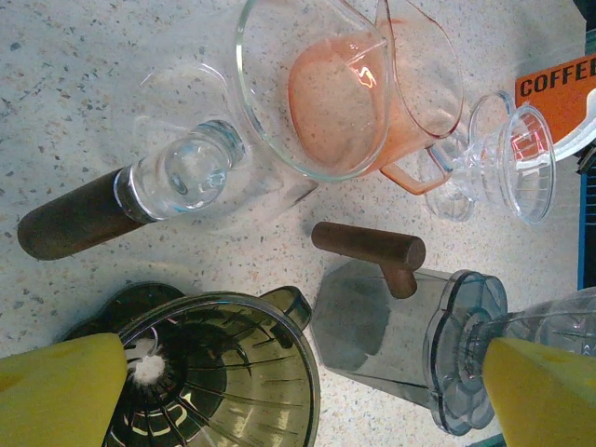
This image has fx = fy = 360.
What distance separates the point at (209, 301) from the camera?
5.4 in
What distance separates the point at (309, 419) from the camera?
6.4 in
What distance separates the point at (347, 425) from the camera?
11.3 in
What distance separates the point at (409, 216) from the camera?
13.5 in
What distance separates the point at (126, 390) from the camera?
7.3 in
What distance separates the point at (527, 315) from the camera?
7.1 in
